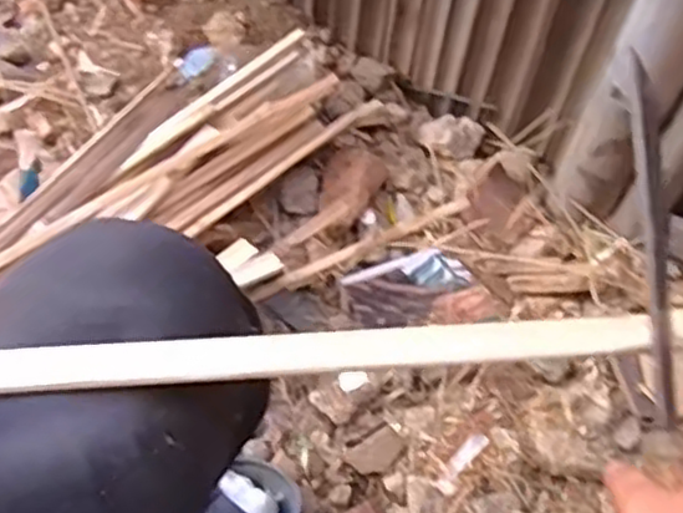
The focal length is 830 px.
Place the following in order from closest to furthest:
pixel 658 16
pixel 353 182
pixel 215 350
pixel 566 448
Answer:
pixel 215 350 → pixel 658 16 → pixel 566 448 → pixel 353 182

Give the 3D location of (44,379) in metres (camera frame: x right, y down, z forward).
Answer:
(-0.155, 0.064, 0.432)

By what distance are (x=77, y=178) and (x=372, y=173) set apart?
321 millimetres

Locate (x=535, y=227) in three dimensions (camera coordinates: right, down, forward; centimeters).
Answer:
(22.1, -3.4, 94.2)

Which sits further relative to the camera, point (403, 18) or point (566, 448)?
point (403, 18)

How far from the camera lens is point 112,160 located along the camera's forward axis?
0.89 m

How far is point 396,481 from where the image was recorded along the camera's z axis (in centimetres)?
83.9

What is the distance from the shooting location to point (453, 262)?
904 mm

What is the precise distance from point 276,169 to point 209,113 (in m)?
0.10

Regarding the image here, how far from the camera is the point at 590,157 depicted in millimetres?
878

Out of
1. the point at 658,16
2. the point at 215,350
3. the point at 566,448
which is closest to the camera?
the point at 215,350

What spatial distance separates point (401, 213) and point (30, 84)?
0.47 metres

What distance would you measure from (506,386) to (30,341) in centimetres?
55.0

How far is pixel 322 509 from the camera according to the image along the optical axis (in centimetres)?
81.3

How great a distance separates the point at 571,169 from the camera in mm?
905

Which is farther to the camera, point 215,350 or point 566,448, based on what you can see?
point 566,448

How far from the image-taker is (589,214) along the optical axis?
0.93m

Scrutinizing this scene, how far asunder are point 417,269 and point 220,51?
0.36m

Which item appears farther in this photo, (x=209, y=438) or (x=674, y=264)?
(x=674, y=264)

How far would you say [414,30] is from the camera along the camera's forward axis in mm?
970

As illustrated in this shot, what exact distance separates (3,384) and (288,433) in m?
0.46

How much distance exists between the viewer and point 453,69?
0.97 metres

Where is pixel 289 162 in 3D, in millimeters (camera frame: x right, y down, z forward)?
(-58, -104, 909)
